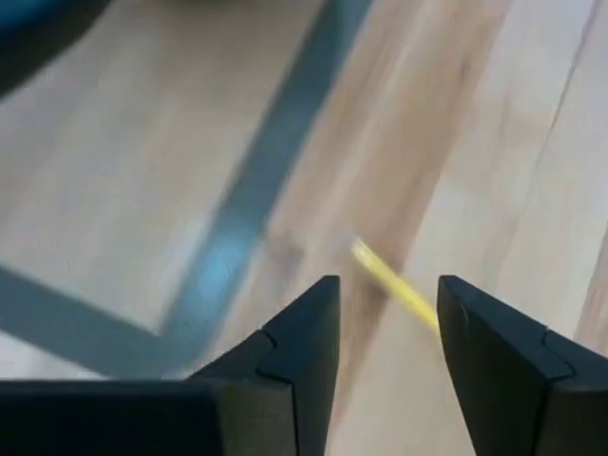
quick check: the yellow straw left or right of the tool tip I'm going with right.
how far do I still have to push forward to be even with the yellow straw Approximately 82 mm.
